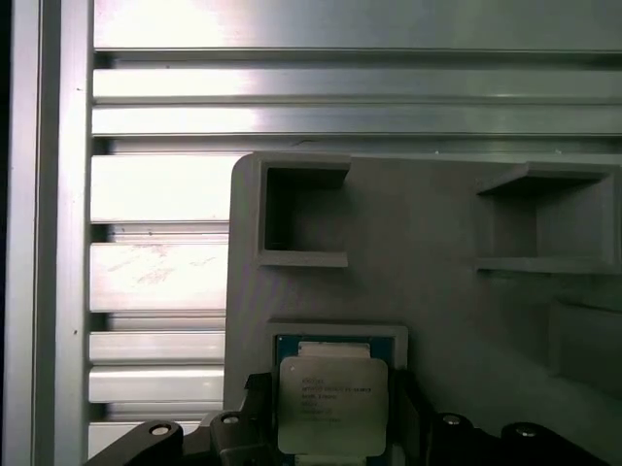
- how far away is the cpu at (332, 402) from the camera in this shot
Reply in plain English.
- The distance from the camera to the cpu at (332, 402) is 14.7 centimetres.
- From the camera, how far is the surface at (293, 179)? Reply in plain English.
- The surface at (293, 179) has a depth from the camera of 14.8 centimetres.
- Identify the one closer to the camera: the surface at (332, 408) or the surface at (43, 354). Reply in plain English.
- Of the two, the surface at (332, 408) and the surface at (43, 354), the one nearest the camera is the surface at (332, 408).
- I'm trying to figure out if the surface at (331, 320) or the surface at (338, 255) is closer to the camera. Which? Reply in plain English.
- Depth-wise, of the surface at (331, 320) and the surface at (338, 255), the nearer is the surface at (338, 255).
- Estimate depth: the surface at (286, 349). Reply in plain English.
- The surface at (286, 349) appears at a camera distance of 15.2 centimetres.
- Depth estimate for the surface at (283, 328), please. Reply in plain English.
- The camera's distance to the surface at (283, 328) comes out to 15.3 centimetres.
